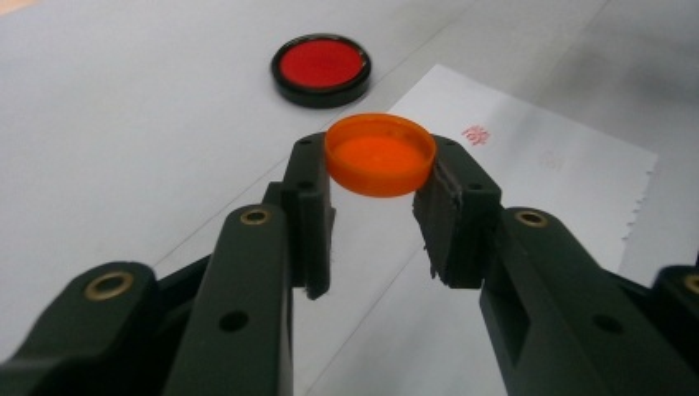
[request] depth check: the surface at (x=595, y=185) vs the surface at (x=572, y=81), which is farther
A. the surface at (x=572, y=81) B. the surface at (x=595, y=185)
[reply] A
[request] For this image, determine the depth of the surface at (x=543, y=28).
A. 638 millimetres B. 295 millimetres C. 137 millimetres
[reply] B
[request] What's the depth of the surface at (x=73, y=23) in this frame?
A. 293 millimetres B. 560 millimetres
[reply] A
